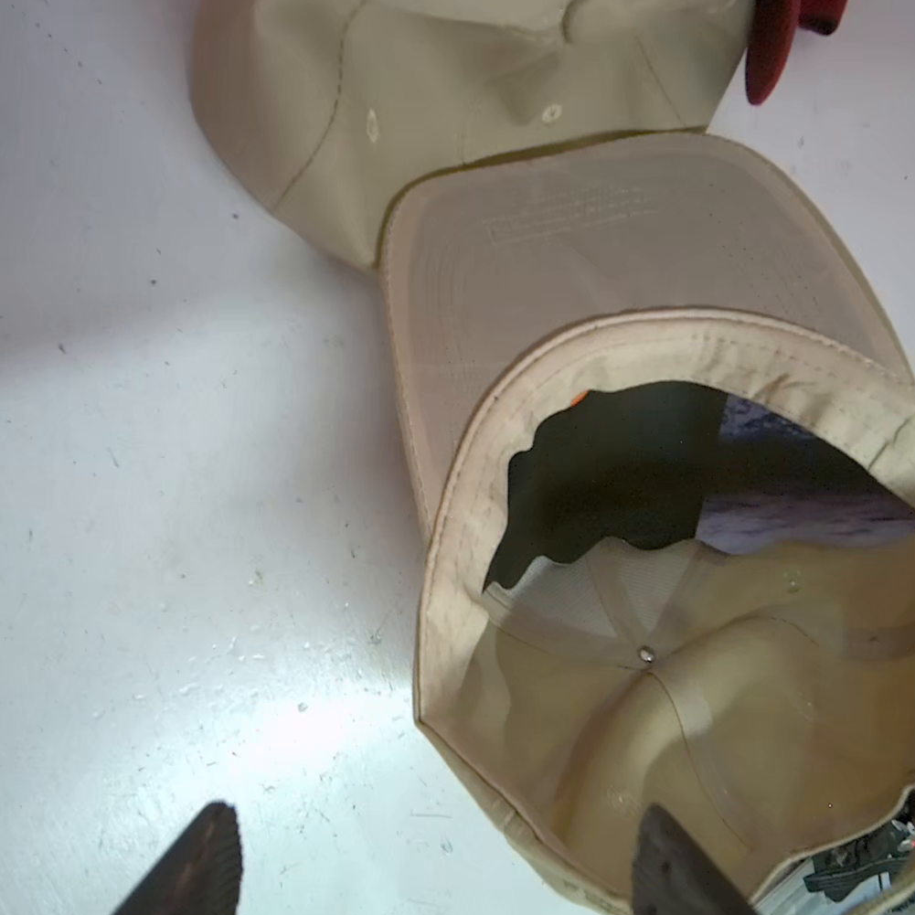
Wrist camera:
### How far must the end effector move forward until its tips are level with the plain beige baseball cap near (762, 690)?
about 4.5 inches

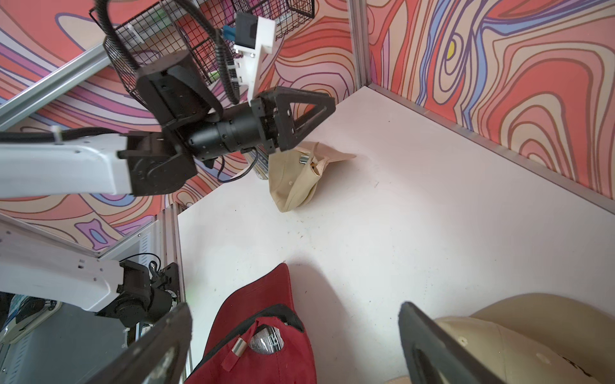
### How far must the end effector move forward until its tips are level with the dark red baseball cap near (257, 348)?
about 5.9 inches

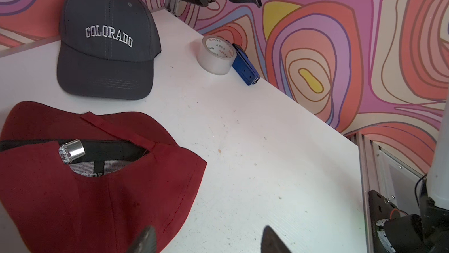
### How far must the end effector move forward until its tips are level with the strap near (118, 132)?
about 6.9 inches

